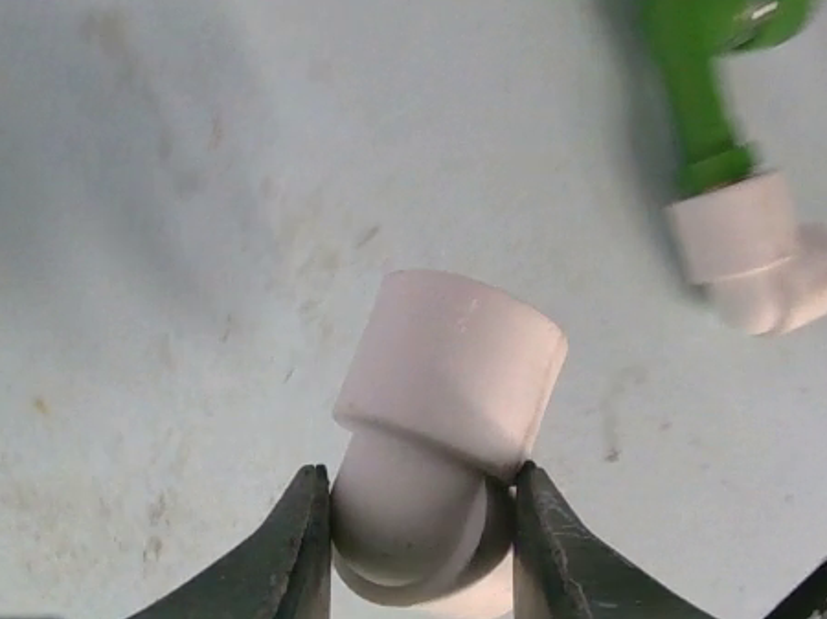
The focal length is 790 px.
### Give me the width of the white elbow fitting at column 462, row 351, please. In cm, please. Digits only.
3.3

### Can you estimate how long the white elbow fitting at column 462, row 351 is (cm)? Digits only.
5.6

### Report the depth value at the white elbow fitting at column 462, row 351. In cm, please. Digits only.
13.3

